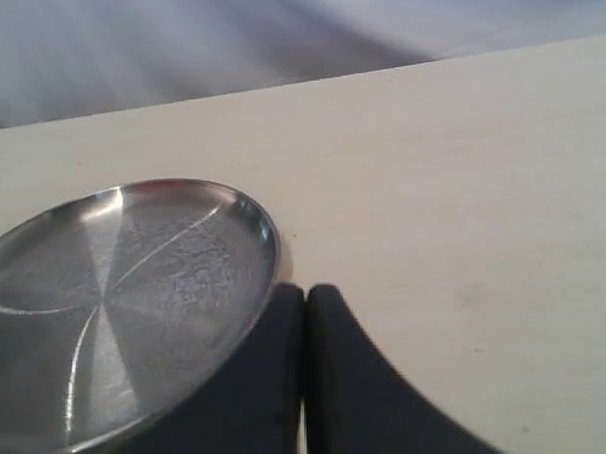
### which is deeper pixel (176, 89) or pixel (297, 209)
Pixel (176, 89)

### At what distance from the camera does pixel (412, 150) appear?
About 21.3 in

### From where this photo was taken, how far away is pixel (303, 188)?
About 20.5 in

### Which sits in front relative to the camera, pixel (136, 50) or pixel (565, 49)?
Pixel (565, 49)

